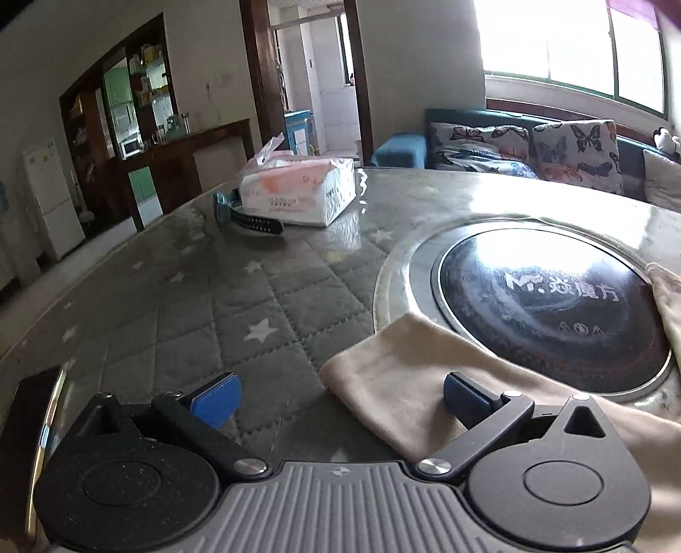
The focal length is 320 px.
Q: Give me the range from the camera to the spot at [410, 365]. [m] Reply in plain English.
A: The camera is 0.164 m from the spot at [410, 365].
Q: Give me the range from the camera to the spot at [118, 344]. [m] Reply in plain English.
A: The camera is 0.215 m from the spot at [118, 344].
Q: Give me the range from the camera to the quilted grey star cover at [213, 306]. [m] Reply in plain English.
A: The camera is 0.243 m from the quilted grey star cover at [213, 306].
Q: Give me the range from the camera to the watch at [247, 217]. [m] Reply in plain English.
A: The camera is 0.350 m from the watch at [247, 217].
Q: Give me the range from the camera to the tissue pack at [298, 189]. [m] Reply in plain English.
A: The camera is 0.325 m from the tissue pack at [298, 189].
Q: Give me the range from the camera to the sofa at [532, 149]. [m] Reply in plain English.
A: The camera is 1.438 m from the sofa at [532, 149].
